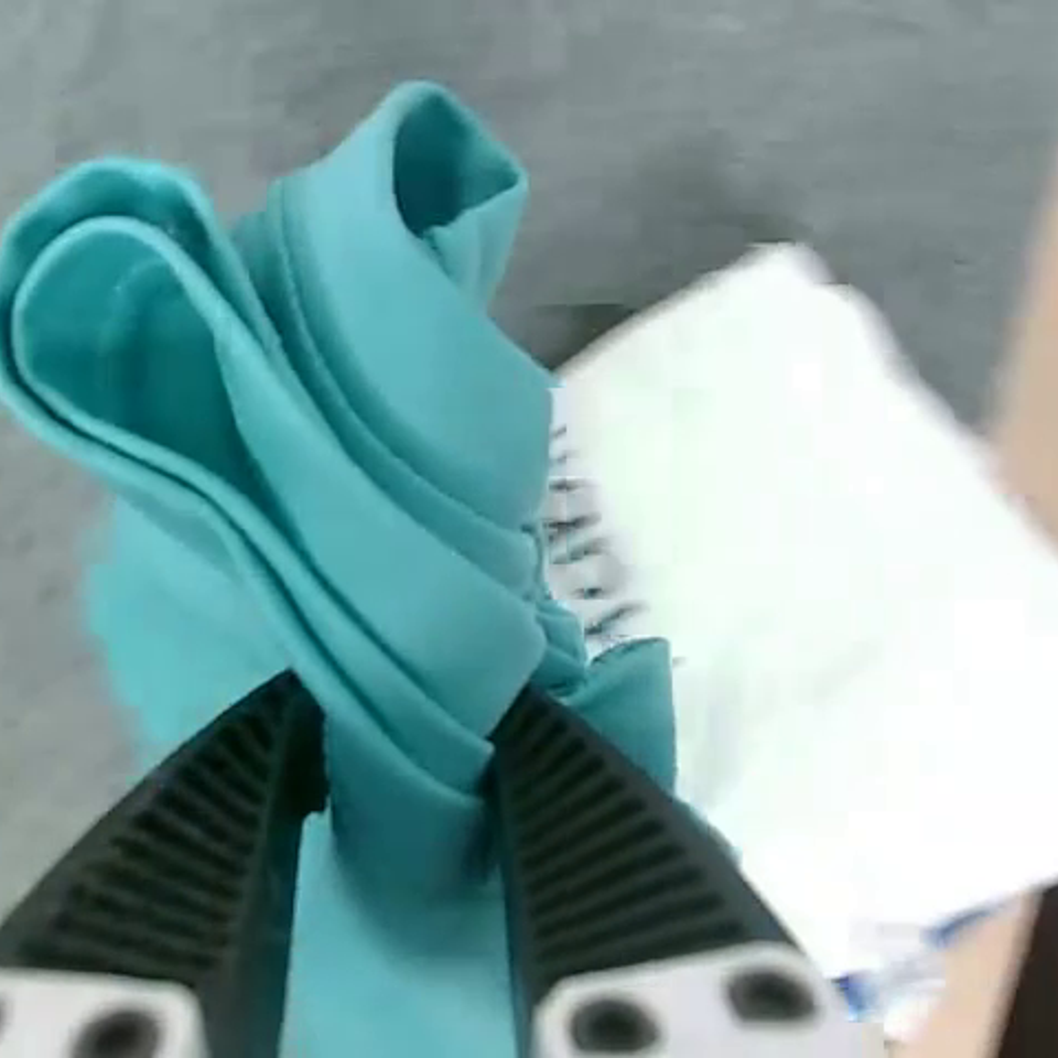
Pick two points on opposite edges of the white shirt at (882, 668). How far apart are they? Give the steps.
Physical span ~ 17.7 cm
Opposite edges: (614, 332), (1054, 883)
Apparent span = sqrt((1054 - 614)**2 + (883 - 332)**2) = 705 px
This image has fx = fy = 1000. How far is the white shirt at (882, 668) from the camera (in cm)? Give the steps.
Distance = focal length * physical span / apparent span = 1000 * 17.7 / 705 = 25.1 cm
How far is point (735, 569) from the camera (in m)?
0.263
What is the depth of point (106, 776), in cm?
30.7
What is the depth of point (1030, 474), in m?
0.265
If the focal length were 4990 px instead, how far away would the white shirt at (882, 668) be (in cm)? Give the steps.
Distance = focal length * physical span / apparent span = 4990 * 17.7 / 705 = 125.3 cm
